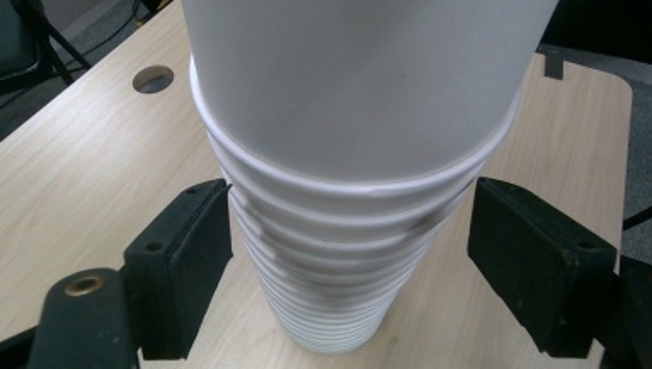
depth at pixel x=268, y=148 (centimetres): 7.1
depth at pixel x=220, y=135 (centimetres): 7.7
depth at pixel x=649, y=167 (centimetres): 116.7
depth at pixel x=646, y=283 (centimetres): 6.6
